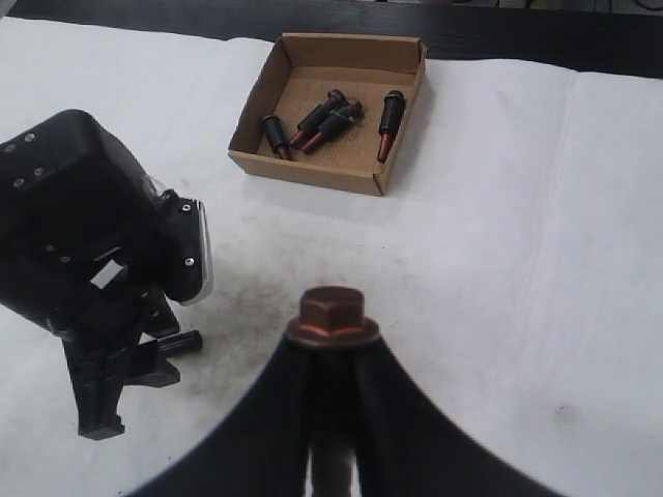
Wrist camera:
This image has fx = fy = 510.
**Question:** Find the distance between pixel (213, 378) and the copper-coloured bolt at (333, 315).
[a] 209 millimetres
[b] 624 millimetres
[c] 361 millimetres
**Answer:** c

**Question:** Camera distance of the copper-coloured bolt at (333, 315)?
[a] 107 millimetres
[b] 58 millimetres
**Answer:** a

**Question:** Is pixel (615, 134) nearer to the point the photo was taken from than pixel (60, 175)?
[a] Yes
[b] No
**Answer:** b

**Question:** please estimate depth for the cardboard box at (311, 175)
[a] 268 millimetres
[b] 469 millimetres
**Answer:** b

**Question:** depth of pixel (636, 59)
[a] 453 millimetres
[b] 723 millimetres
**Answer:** a

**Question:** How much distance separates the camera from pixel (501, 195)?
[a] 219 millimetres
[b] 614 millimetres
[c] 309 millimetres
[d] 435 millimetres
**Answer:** d

